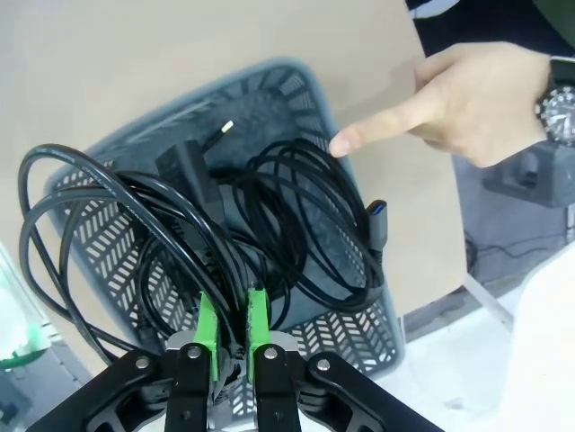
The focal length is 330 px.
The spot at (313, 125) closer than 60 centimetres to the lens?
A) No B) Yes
B) Yes
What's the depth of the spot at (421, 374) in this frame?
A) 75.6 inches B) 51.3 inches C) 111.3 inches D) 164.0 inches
B) 51.3 inches
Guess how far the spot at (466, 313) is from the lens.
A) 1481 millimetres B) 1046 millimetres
A) 1481 millimetres
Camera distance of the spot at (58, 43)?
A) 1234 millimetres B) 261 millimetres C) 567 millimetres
B) 261 millimetres
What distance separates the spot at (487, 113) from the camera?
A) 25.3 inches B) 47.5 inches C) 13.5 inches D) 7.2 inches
D) 7.2 inches
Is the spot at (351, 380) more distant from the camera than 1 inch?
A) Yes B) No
A) Yes
